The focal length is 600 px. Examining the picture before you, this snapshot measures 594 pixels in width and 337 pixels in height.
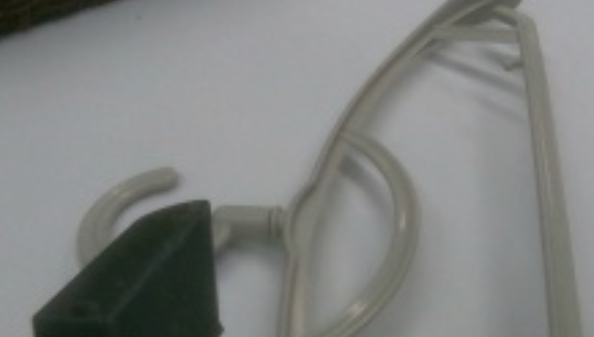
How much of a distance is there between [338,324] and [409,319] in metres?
0.03

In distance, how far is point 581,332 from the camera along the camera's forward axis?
19.1 cm

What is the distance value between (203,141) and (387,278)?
0.12m

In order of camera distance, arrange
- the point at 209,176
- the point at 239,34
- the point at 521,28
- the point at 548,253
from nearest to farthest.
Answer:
the point at 548,253 < the point at 209,176 < the point at 521,28 < the point at 239,34

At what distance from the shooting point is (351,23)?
36.6 cm

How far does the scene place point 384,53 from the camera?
1.120ft

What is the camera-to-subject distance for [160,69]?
1.089ft

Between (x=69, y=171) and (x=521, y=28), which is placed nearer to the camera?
(x=69, y=171)

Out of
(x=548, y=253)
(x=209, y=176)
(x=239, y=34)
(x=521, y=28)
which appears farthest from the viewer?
(x=239, y=34)

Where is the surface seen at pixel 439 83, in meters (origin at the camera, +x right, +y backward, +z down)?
(0.078, -0.321, -0.046)

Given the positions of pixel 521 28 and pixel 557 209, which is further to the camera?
pixel 521 28

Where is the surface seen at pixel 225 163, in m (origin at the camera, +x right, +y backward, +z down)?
(-0.032, -0.280, -0.002)

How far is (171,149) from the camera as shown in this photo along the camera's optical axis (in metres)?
0.29

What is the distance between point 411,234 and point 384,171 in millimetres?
36

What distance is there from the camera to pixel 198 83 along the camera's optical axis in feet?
1.06

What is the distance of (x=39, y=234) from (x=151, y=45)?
138mm

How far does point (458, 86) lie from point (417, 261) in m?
0.12

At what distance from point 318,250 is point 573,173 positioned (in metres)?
0.13

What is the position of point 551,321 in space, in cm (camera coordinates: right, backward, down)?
(8.9, -19.6, 5.3)

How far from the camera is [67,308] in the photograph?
0.235ft

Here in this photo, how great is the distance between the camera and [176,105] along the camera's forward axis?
1.018 feet

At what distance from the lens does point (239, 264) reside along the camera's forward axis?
237 mm

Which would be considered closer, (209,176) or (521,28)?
(209,176)
